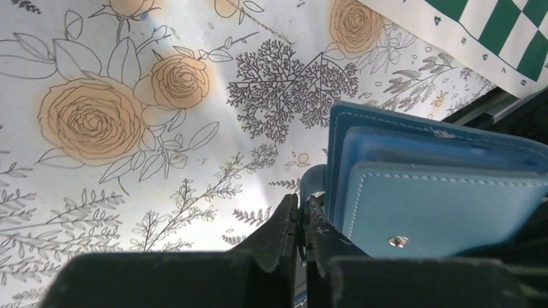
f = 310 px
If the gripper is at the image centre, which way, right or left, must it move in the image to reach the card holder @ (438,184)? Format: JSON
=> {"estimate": "right"}
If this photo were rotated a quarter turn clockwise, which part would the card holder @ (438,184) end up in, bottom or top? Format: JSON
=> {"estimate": "bottom"}
